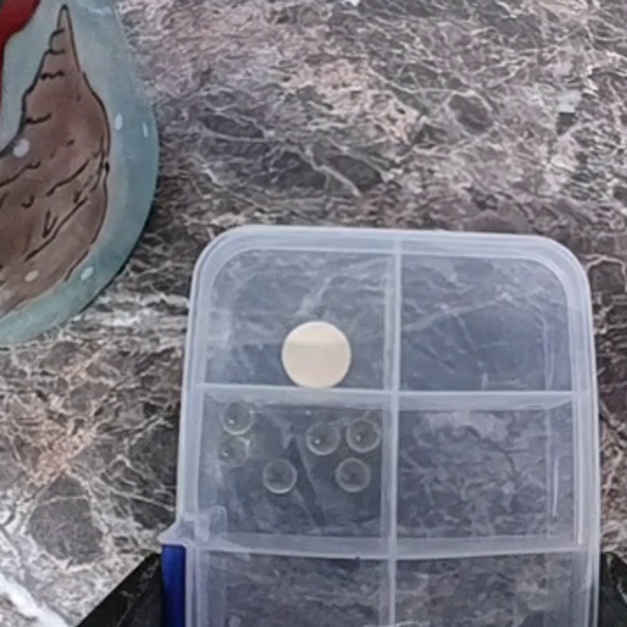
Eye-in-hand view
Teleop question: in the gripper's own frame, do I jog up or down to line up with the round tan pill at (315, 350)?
To aim directly at the round tan pill at (315, 350), the end effector must shift, in its own frame, up.
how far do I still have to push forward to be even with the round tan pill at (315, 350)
The round tan pill at (315, 350) is 27 millimetres ahead.
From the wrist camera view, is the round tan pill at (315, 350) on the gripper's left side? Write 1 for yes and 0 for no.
1
